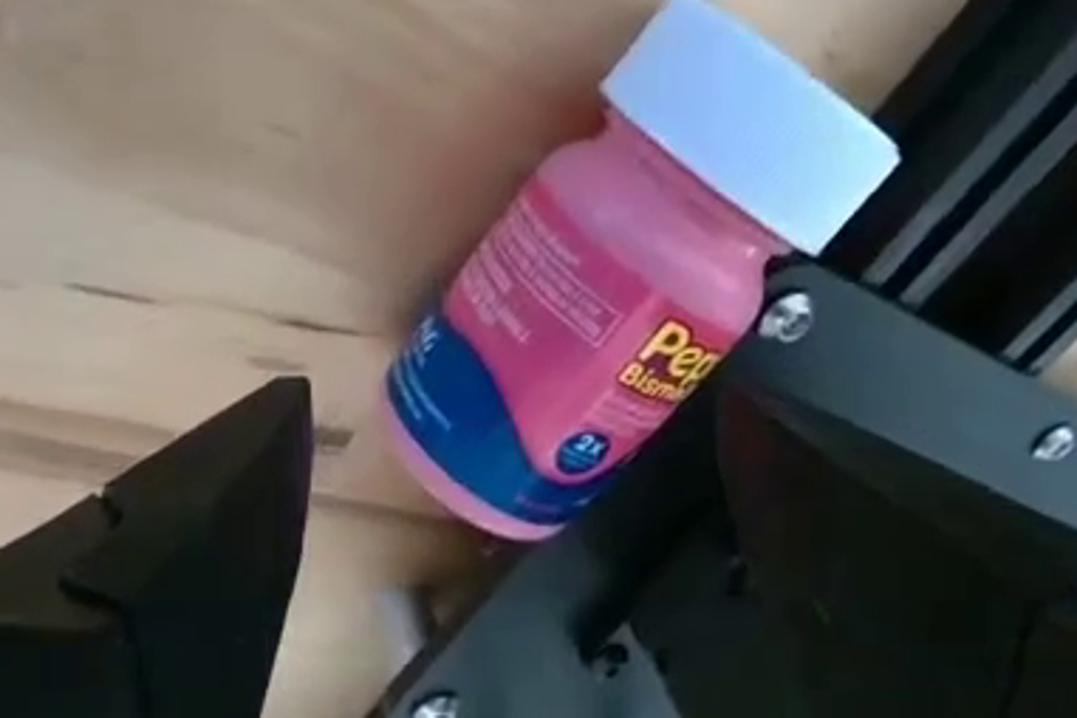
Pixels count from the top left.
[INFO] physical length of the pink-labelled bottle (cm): 7.7
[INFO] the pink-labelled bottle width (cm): 3.7
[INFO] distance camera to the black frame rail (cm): 16.7
